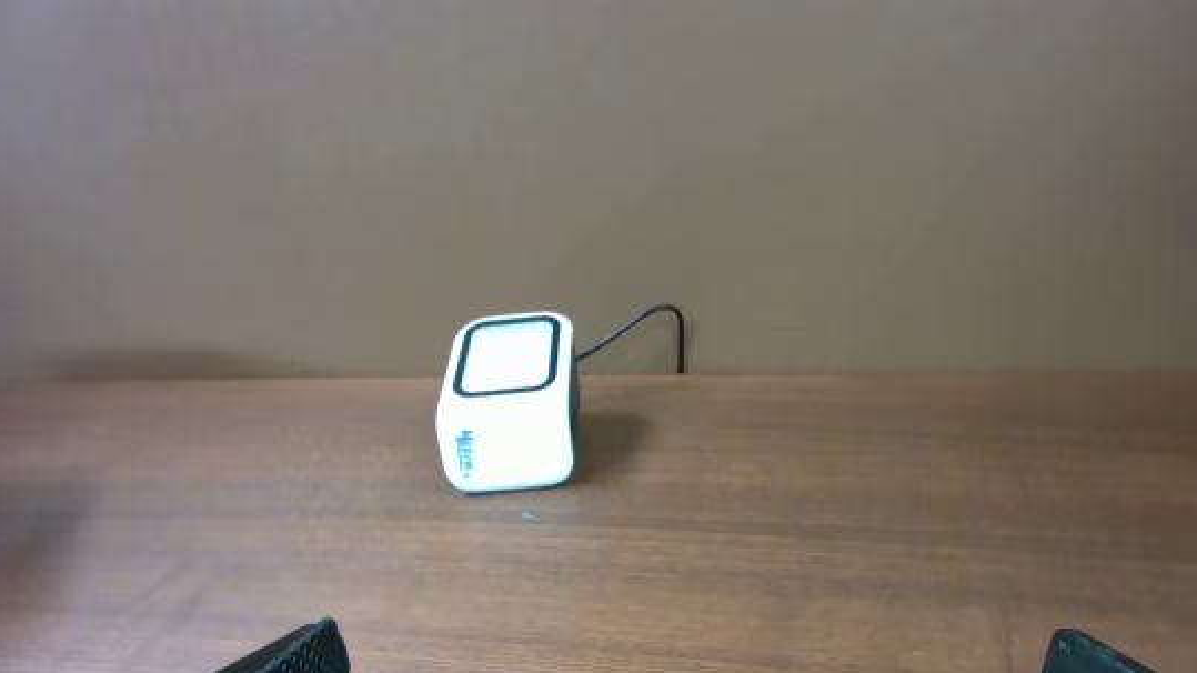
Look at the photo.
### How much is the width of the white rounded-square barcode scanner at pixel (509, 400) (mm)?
92 millimeters

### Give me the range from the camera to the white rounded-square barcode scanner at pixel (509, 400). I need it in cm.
48.2 centimeters

